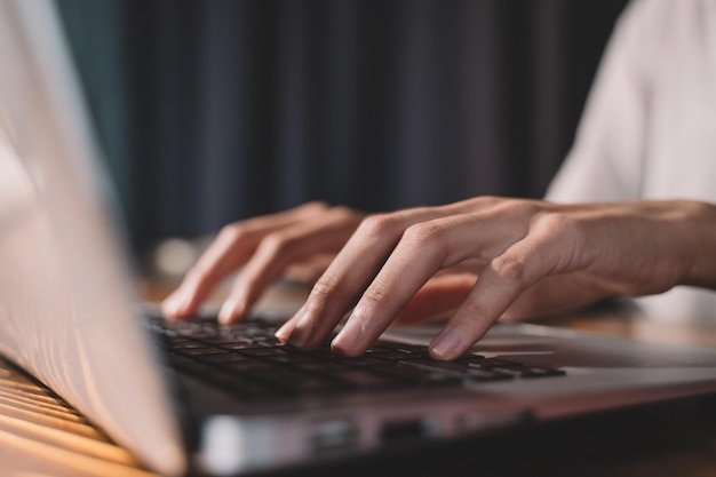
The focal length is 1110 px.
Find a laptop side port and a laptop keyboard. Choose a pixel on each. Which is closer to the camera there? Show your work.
Laptop side port: at (334, 435), depth ~ 29.4 cm
Laptop keyboard: at (316, 368), depth ~ 36.0 cm
Compare the depths: 29.4 < 36.0
Closer: laptop side port
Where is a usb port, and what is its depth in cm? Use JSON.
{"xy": [403, 430], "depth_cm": 30.4}
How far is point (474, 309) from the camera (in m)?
0.409
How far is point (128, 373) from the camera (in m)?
0.286
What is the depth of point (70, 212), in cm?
29.1
